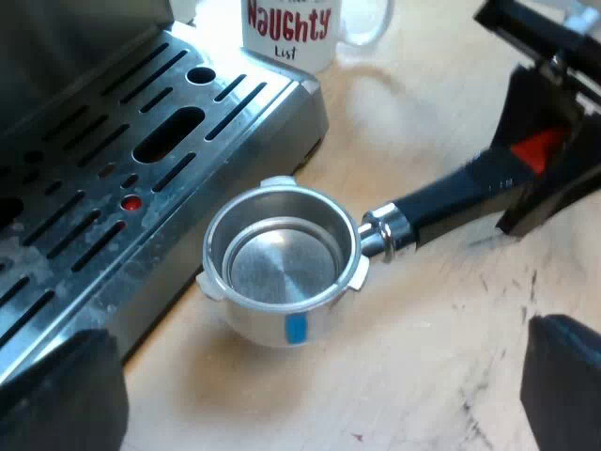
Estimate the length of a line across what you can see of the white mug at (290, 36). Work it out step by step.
True size: about 11.5 cm
Opposite edges: (242, 36), (380, 36)
Size in pixels = 380 - 242 = 138 px
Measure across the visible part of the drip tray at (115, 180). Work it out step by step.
True size: about 13.3 cm
Opposite edges: (35, 118), (198, 267)
Size in pixels = sqrt((198 - 35)^2 + (267 - 118)^2) = 221 px
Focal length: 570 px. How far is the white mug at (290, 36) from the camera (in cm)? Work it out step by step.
Depth = focal length * true size / size in pixels = 570 * 11.5 / 138 = 47.5 cm
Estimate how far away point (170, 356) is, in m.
0.31
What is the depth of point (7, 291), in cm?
26.3
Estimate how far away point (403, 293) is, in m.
0.34
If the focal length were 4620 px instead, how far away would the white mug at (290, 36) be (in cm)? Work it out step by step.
Depth = focal length * true size / size in pixels = 4620 * 11.5 / 138 = 385.0 cm
